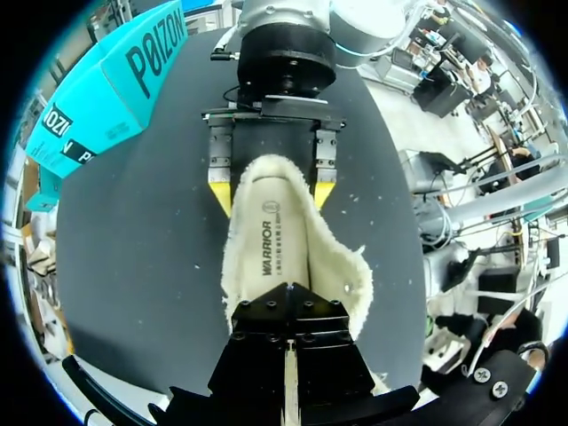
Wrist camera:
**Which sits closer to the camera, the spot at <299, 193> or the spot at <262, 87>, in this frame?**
Closer: the spot at <262, 87>

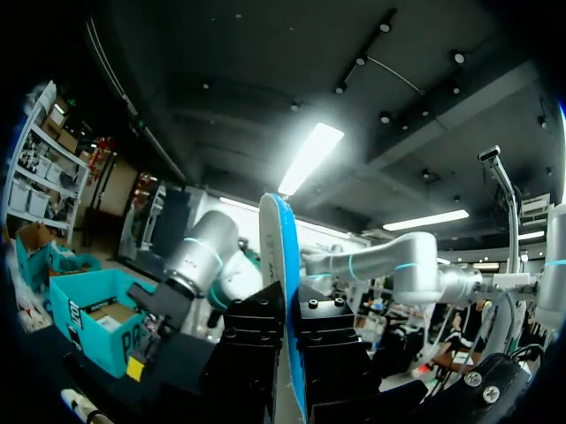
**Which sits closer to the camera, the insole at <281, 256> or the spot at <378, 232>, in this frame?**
Closer: the insole at <281, 256>

